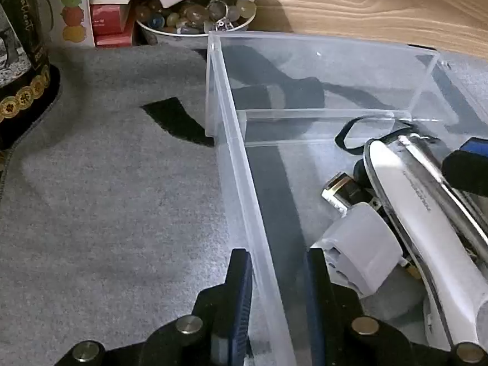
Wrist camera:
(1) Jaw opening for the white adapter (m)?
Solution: approximately 0.034 m
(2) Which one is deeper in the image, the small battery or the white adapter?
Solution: the small battery
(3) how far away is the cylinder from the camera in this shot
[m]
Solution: approximately 0.166 m
